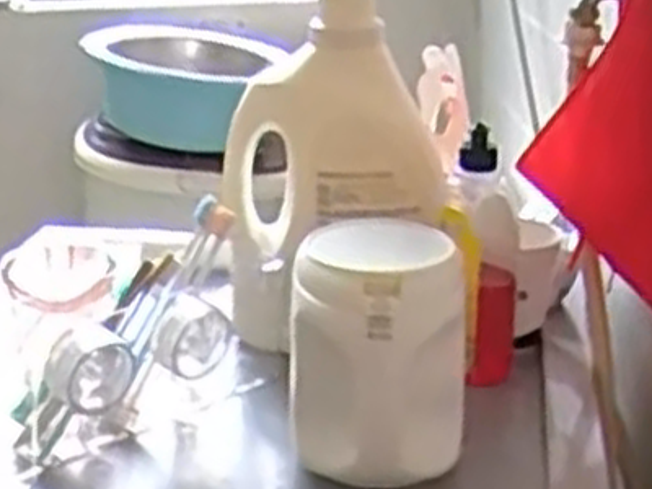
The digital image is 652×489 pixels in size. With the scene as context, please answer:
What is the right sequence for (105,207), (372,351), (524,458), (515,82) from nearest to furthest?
(372,351)
(524,458)
(515,82)
(105,207)

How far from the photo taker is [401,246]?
0.837 m

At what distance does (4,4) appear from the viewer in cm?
212.5

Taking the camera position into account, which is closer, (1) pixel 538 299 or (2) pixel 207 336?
(2) pixel 207 336

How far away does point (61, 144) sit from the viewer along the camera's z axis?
2076 mm

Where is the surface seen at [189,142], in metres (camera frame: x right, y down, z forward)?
(-0.211, -0.158, 1.877)

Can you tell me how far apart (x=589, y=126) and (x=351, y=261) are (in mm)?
298

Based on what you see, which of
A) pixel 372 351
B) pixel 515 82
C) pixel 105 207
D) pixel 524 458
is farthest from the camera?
pixel 105 207

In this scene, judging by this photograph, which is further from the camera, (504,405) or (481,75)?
(481,75)

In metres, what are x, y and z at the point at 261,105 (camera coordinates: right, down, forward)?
(-0.052, -0.113, 0.985)

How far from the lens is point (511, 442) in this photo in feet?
3.032

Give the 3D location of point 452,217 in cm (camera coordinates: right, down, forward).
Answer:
(9.9, -2.1, 97.3)

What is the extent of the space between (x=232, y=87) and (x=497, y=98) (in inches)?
14.90

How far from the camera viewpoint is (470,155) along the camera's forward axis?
95.8cm

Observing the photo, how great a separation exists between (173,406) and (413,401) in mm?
244

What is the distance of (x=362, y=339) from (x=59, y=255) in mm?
356

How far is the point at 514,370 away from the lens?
1.041 m

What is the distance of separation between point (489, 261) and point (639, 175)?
140 mm

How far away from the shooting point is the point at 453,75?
3.625 feet

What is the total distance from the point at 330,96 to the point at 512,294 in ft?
0.713

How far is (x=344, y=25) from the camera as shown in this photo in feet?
3.245

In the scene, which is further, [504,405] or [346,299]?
[504,405]

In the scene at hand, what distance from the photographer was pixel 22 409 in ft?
2.849
